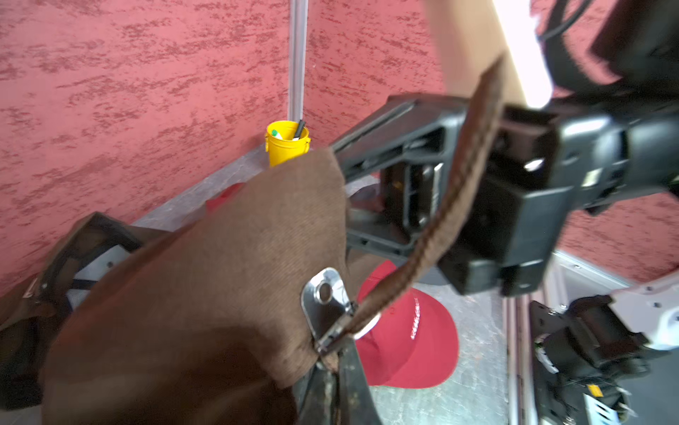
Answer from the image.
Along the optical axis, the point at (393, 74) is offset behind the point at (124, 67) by 23.4 centimetres.
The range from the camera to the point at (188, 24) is 41.2 centimetres.
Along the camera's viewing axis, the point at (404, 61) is 56.7 centimetres out.
